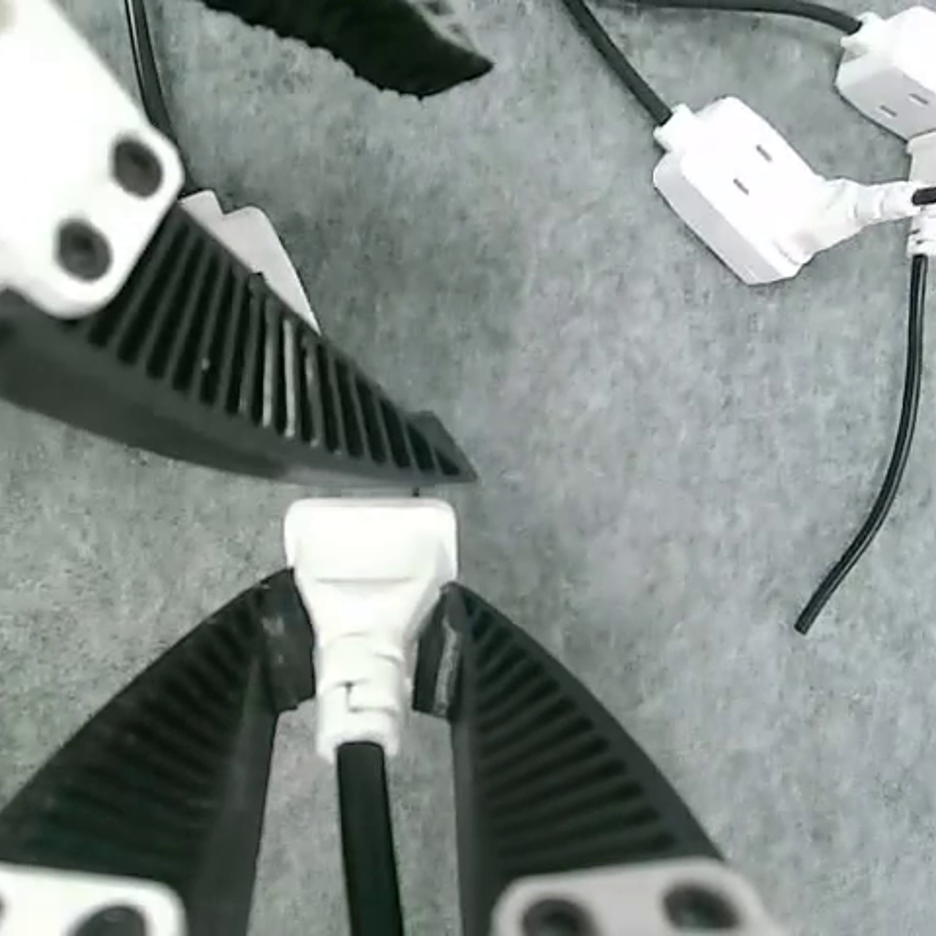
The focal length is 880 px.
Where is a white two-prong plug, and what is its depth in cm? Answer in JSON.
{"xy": [369, 546], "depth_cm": 12.7}
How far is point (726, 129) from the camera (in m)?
0.27
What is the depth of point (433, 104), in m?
0.26
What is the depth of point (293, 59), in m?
0.24
